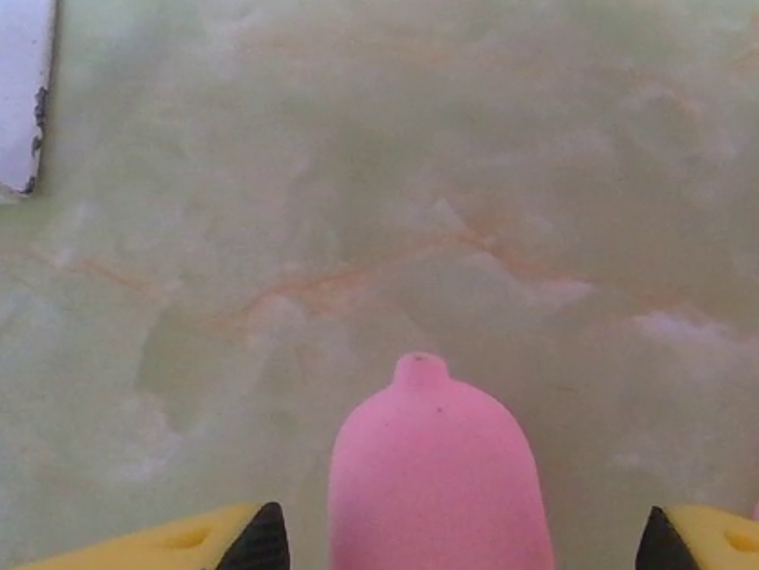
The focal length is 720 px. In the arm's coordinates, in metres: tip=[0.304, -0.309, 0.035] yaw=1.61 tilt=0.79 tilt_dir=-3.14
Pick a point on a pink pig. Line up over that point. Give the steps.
Pink pig: pixel (438, 510)
Spot straight below the gripper: (466, 496)
Gap right in the image: about -0.003 m
Gap up in the image: about -0.002 m
Image right, in the arm's axes = (cos(yaw), sin(yaw)) = (cos(1.61), sin(1.61)) = (-0.039, 0.999)
Image up, in the arm's axes = (-sin(yaw), cos(yaw)) = (-0.999, -0.039)
Move = gap right * image right + gap up * image up = -0.003 * (-0.039, 0.999) + (-0.002) * (-0.999, -0.039) = (0.002, -0.003) m
Goal = tip + move = (0.304, -0.309) + (0.002, -0.003) = (0.306, -0.312) m
Distance to move = sqrt(0.002^2 + (-0.003)^2) = 0.004 m
Lined up before the move (within 0.02 m)? 0.004 < 0.02, so yes
